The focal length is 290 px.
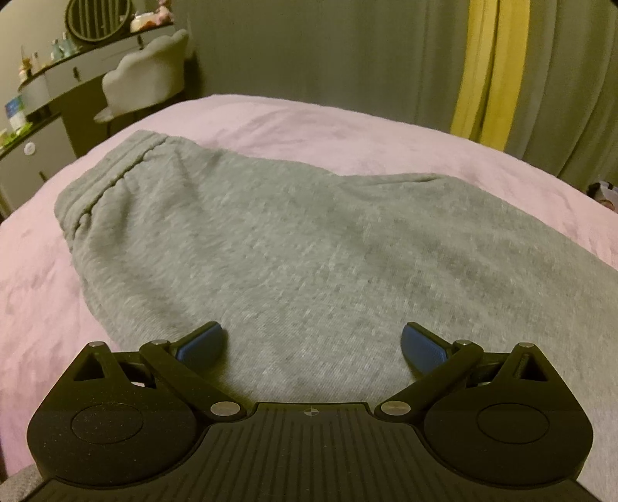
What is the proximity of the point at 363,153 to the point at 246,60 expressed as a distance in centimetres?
111.9

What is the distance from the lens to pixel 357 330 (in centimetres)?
14.7

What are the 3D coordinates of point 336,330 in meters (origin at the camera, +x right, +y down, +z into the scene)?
(0.015, 0.038, 0.147)

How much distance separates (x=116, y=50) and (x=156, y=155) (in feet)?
4.16

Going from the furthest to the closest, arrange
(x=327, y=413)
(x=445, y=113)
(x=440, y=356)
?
(x=445, y=113), (x=440, y=356), (x=327, y=413)

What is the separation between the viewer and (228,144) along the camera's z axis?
11.91 inches

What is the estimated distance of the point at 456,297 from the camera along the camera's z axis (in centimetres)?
15.2

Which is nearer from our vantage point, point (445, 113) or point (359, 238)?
point (359, 238)

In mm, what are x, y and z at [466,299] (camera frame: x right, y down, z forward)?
(93, 24, 150)

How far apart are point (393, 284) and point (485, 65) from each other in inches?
38.10

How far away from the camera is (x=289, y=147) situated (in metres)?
0.29

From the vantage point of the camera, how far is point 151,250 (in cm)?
17.3

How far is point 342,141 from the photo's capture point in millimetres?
296

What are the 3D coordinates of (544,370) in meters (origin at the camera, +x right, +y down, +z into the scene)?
(0.076, 0.036, 0.064)

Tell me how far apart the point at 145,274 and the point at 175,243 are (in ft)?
0.10

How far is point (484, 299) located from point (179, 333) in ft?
0.57

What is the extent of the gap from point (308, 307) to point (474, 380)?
9.6 cm

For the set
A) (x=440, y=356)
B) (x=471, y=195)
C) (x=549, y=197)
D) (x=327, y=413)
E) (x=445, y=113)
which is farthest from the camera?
(x=445, y=113)

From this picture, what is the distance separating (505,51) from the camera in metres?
0.58

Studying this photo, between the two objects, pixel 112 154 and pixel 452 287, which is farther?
pixel 112 154

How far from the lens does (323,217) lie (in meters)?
0.19

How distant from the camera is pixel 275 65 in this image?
1.00m

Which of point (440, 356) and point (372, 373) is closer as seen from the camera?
point (440, 356)
